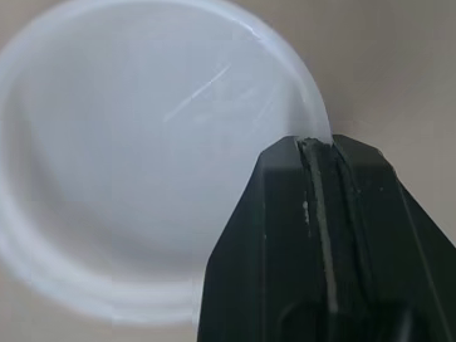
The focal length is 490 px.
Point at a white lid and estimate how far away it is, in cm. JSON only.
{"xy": [123, 118], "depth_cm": 10.6}
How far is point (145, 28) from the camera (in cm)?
9.8
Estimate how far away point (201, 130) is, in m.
0.107
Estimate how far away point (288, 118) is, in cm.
10.0
